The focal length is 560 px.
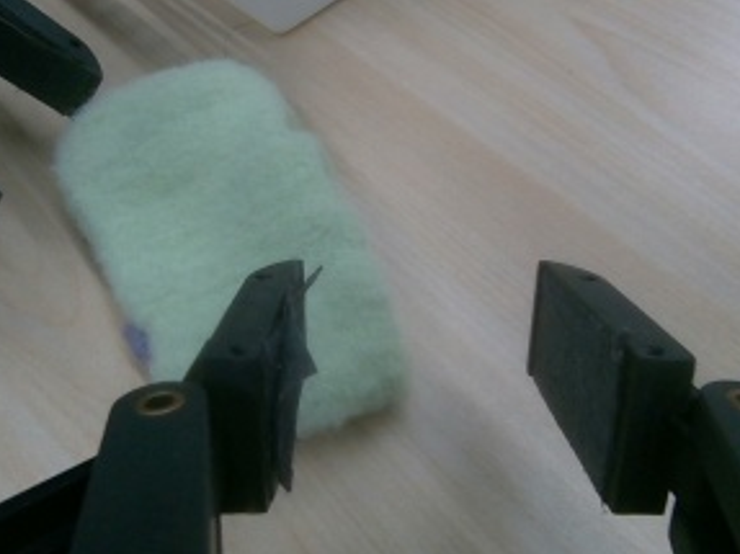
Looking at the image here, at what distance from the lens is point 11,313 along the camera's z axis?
15.7 centimetres

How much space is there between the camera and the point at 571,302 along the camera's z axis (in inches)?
3.39

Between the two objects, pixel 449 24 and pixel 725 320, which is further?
pixel 449 24

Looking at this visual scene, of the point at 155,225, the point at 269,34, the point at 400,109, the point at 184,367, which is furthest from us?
the point at 269,34

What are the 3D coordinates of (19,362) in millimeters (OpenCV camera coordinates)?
(-94, 23, 150)

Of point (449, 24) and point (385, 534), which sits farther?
point (449, 24)

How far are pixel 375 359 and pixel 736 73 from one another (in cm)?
16.6

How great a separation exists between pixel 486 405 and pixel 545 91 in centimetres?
11.1

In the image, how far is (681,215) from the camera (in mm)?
163

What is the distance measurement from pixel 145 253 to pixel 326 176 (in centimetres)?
5.0

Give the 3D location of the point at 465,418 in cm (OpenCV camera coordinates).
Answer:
(2.3, 3.5, 13.8)

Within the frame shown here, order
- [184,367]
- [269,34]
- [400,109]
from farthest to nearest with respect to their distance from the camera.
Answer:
[269,34]
[400,109]
[184,367]

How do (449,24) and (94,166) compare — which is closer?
(94,166)

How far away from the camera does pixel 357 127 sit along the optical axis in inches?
7.25

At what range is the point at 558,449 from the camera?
0.133 meters

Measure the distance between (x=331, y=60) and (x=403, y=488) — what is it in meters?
0.146

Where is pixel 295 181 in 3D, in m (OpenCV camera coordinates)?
(-0.018, -0.023, 0.135)

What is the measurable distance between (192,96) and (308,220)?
0.053 meters

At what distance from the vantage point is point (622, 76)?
0.190 metres

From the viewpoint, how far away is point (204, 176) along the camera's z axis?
0.144 metres

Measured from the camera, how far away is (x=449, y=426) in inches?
5.40

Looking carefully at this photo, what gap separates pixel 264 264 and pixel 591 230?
9.4 cm

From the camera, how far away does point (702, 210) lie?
164 millimetres
